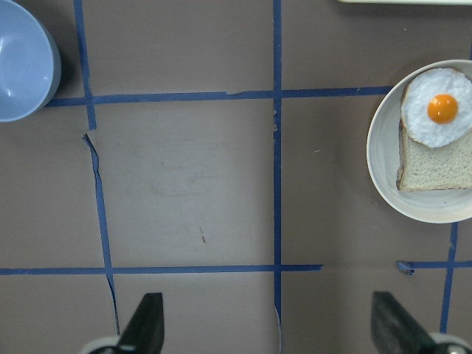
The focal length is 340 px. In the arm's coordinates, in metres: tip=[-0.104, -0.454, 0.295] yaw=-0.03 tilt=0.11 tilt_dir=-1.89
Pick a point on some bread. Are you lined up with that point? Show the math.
Bread: at (428, 169)
Where the gripper would land: (253, 174)
Gap right in the image ≈ 0.221 m
Gap up in the image ≈ 0.009 m
Image right, in the arm's axes = (cos(yaw), sin(yaw)) = (cos(-0.03), sin(-0.03)) = (1.000, -0.030)
Image up, in the arm's axes = (-sin(yaw), cos(yaw)) = (0.030, 1.000)
Move = gap right × image right + gap up × image up = 0.221 × (1.000, -0.030) + 0.009 × (0.030, 1.000) = (0.221, 0.002) m
New position = tip + move = (-0.104, -0.454) + (0.221, 0.002) = (0.117, -0.452) m
Distance to move = √(0.221² + 0.002²) = 0.221 m
Lined up (within 0.02 m)? 0.221 ≥ 0.02, so no
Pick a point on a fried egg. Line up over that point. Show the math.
Fried egg: at (436, 105)
Where the gripper would land: (253, 174)
Gap right in the image ≈ 0.214 m
Gap up in the image ≈ 0.088 m
Image right, in the arm's axes = (cos(yaw), sin(yaw)) = (cos(-0.03), sin(-0.03)) = (1.000, -0.030)
Image up, in the arm's axes = (-sin(yaw), cos(yaw)) = (0.030, 1.000)
Move = gap right × image right + gap up × image up = 0.214 × (1.000, -0.030) + 0.088 × (0.030, 1.000) = (0.217, 0.082) m
New position = tip + move = (-0.104, -0.454) + (0.217, 0.082) = (0.113, -0.372) m
Distance to move = √(0.217² + 0.082²) = 0.232 m
Lined up before moving (within 0.02 m)? 0.232 ≥ 0.02, so no
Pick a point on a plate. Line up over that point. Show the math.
Plate: at (436, 206)
Where the gripper would land: (253, 174)
Gap right in the image ≈ 0.242 m
Gap up in the image ≈ -0.045 m
Image right, in the arm's axes = (cos(yaw), sin(yaw)) = (cos(-0.03), sin(-0.03)) = (1.000, -0.030)
Image up, in the arm's axes = (-sin(yaw), cos(yaw)) = (0.030, 1.000)
Move = gap right × image right + gap up × image up = 0.242 × (1.000, -0.030) + (-0.045) × (0.030, 1.000) = (0.241, -0.052) m
New position = tip + move = (-0.104, -0.454) + (0.241, -0.052) = (0.137, -0.506) m
Distance to move = √(0.241² + (-0.052)²) = 0.247 m
Lined up before moving (within 0.02 m)? 0.247 ≥ 0.02, so no
